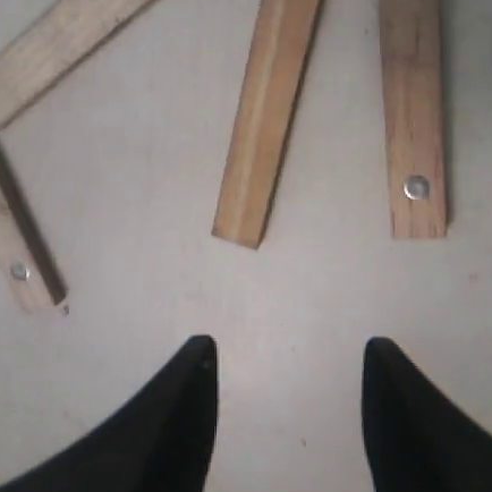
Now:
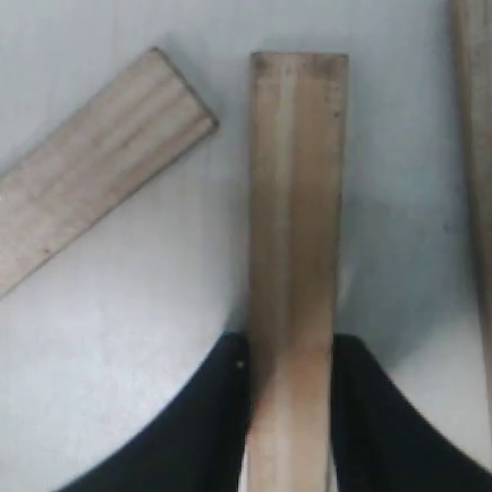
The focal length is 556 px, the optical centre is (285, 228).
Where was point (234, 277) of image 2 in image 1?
[230, 59]
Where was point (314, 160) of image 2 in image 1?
out of view
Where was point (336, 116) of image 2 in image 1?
out of view
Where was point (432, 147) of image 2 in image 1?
out of view
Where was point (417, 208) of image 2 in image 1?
[349, 16]
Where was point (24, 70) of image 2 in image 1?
out of view
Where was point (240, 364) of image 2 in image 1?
on the gripper
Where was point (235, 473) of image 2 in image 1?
on the gripper
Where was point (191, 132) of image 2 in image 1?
out of view
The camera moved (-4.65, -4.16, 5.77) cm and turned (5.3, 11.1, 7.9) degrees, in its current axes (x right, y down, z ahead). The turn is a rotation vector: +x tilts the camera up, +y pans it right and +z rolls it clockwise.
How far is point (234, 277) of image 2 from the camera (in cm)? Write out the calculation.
In image 1: (230, 59)
Lens distortion: small
Corrected for the turn = (230, 59) rotated by (-5.3, -11.1, -7.9) degrees = (101, 125)
Shift in y = 125 - 277 = -152 px
Pixels from centre = 125 - 228 = -103 px
Depth = (focal length * move down - pixels from centre * move ahead) / shift = (556 * (-4.16) - (-103) * 5.77) / (-152) = (-2312.96 - (-594.31)) / (-152) = -1718.65 / (-152) = 11.3 cm
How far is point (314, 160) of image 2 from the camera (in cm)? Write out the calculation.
In image 1: out of view, so can't triangulate
Estimated depth ~ 9.4 cm
